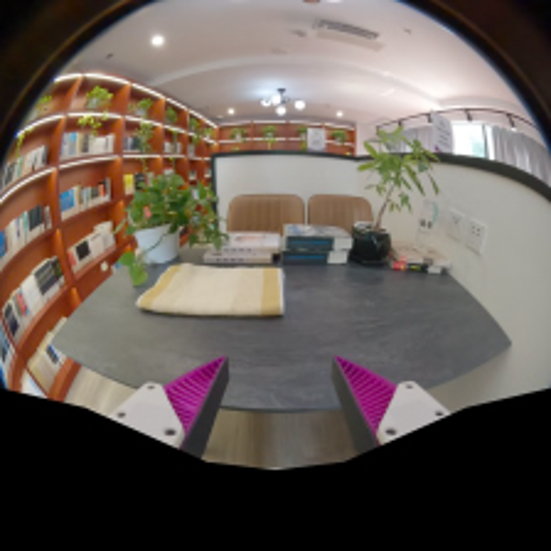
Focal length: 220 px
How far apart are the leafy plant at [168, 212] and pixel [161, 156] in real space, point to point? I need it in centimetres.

Best guess: 227.2 cm.

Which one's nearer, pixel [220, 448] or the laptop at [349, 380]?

This image doesn't seem to have a laptop in it.

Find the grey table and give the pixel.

[296, 345]

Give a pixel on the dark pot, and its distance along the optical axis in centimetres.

[372, 244], 60.3 cm

